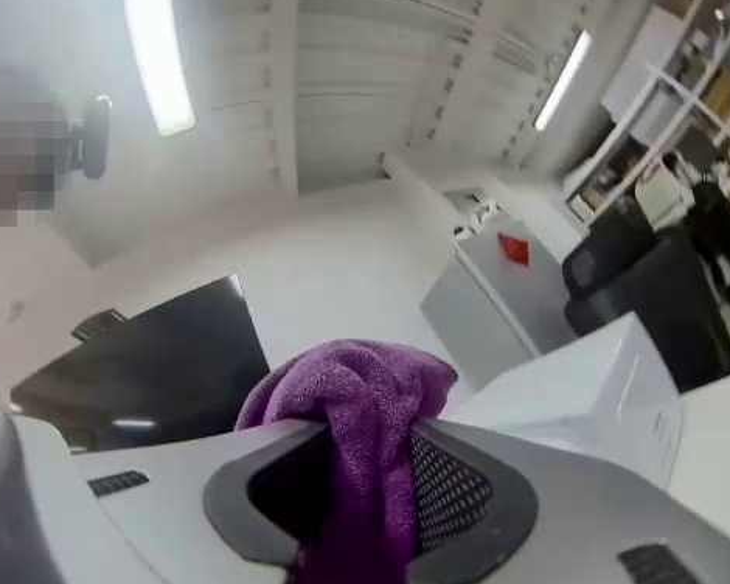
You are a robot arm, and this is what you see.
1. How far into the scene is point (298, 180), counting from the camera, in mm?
About 1840 millimeters
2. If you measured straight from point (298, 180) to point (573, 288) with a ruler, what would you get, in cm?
About 197.8 centimeters
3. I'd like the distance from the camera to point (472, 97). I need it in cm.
About 159.9 centimeters
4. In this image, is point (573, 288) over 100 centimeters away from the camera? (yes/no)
No
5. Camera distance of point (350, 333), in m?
About 1.223 meters
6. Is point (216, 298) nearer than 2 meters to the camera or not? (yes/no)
Yes
